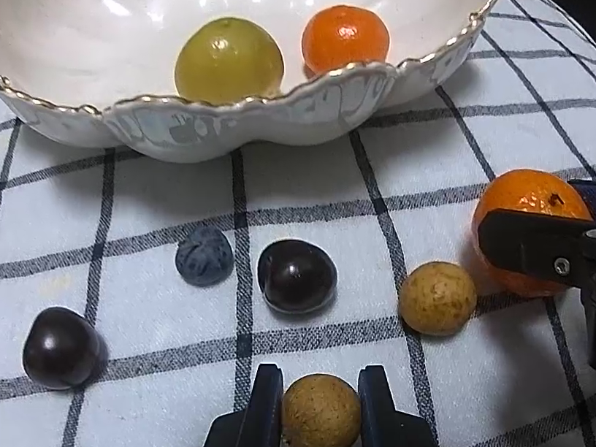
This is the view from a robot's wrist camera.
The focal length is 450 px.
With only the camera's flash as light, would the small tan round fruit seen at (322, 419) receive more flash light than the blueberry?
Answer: yes
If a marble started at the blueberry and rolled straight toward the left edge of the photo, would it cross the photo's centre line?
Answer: no
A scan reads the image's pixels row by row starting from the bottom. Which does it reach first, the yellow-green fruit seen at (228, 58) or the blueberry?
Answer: the blueberry
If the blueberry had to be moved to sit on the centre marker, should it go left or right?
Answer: right
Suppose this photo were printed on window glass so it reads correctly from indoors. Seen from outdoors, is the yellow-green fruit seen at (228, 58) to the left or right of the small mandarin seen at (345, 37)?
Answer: right
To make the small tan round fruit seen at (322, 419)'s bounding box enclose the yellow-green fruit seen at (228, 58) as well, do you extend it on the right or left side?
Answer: left
